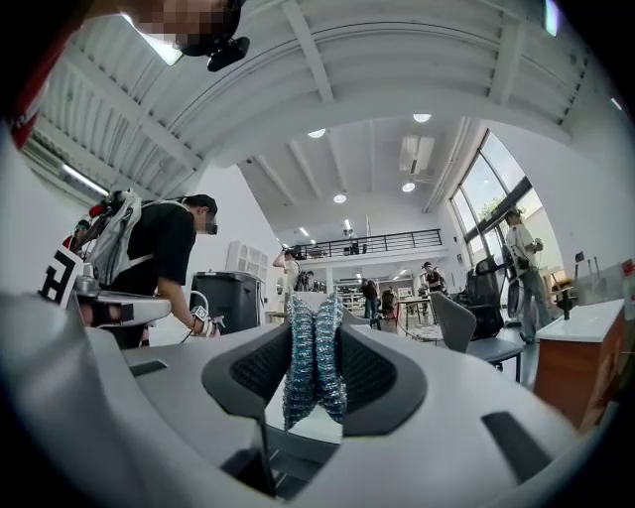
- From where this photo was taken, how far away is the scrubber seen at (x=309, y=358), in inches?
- 3 in
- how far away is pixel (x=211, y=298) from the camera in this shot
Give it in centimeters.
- 110 cm
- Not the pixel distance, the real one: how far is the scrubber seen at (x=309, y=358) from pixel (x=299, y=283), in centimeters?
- 227 cm
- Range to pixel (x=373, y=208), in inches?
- 228 in
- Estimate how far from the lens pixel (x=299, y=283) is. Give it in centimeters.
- 229 cm
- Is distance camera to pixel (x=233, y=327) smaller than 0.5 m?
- No
